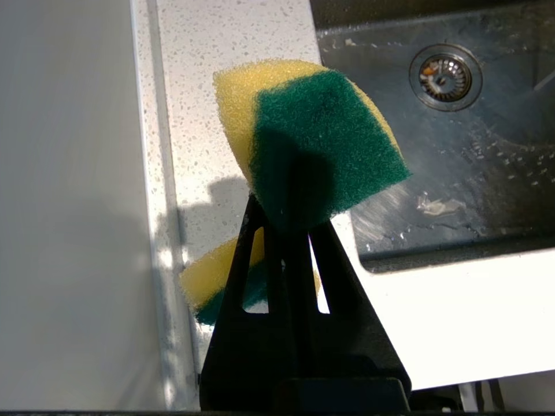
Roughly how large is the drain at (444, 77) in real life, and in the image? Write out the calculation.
Actual span ≈ 11.9 cm
Edge pixels: (410, 77), (481, 77)
Span in the image = 481 - 410 = 71 px
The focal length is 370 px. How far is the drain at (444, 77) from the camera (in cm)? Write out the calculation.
Depth = focal length · actual span / span in the image = 370 · 11.9 / 71 = 62.0 cm
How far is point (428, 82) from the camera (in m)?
0.61
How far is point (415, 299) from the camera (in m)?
0.33
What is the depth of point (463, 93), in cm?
60.9
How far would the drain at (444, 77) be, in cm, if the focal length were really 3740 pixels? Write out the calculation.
Depth = focal length · actual span / span in the image = 3740 · 11.9 / 71 = 626.8 cm
